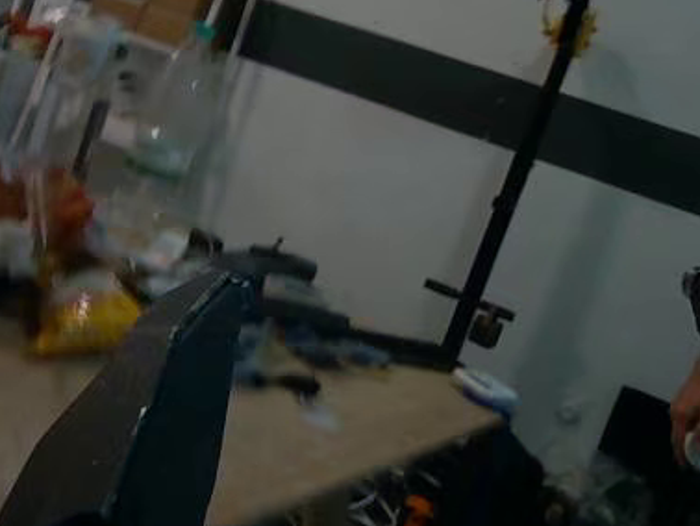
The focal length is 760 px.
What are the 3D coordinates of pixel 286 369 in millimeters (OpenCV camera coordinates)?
(-56, 92, 683)

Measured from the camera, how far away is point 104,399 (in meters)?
0.080

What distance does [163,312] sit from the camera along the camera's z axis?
9.4cm

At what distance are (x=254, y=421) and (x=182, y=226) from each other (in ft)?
1.812

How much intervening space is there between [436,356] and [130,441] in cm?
81.0

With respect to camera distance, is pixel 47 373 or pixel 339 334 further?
pixel 339 334

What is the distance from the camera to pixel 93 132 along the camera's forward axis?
39.39 inches

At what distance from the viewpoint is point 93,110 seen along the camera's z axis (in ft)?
3.015

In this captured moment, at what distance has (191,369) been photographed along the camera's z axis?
89mm

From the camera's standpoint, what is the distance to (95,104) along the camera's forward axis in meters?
0.920

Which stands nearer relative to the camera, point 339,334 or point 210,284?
point 210,284

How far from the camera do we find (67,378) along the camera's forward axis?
52.5cm

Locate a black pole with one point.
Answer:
[556, 73]

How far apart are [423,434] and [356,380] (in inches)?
4.37

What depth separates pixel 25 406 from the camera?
1.537ft

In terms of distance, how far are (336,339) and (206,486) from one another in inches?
27.87

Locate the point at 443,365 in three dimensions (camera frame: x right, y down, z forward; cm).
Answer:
(10.5, 11.5, 86.2)

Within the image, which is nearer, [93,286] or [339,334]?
[93,286]
